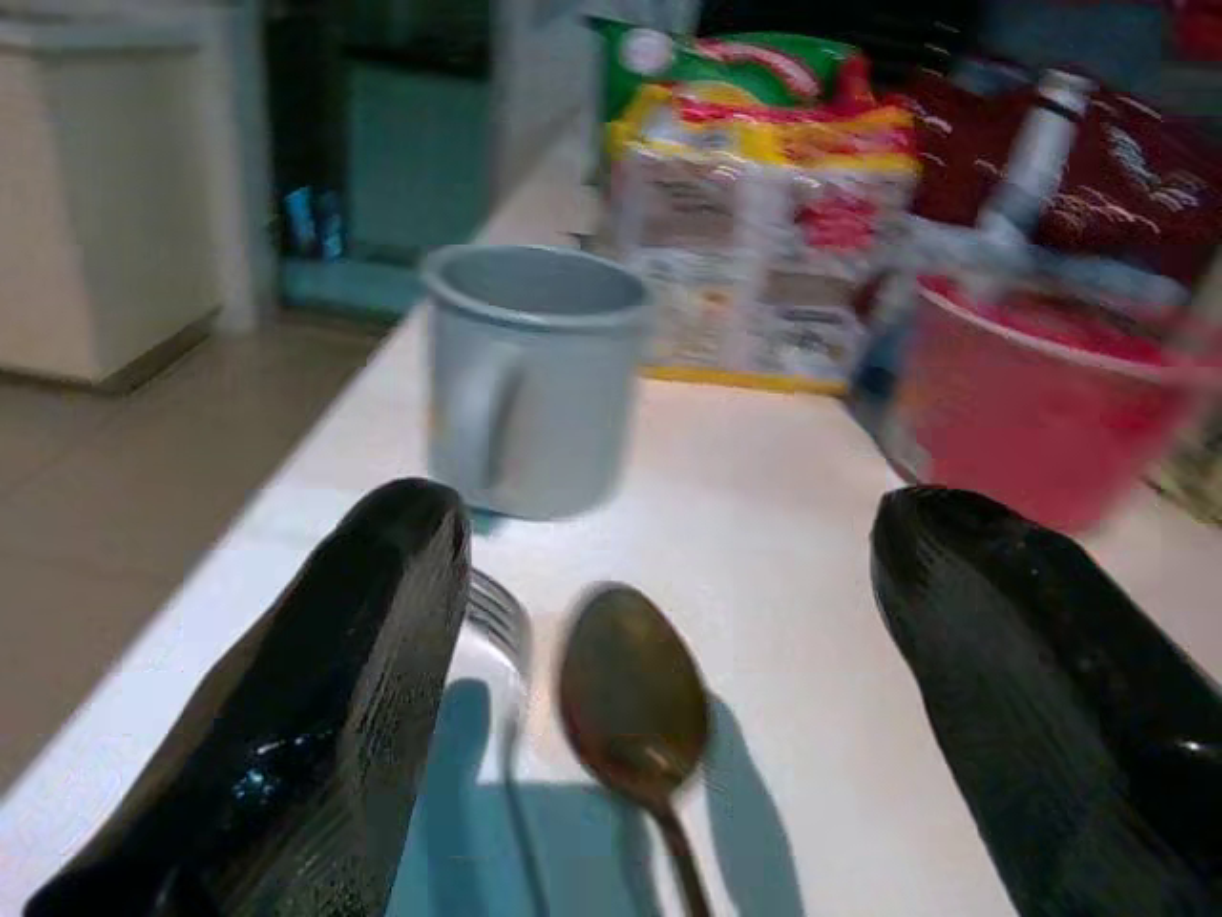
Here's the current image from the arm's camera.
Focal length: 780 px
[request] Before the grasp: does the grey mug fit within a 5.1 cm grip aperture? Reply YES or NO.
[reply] NO
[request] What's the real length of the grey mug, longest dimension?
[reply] 10.5 cm
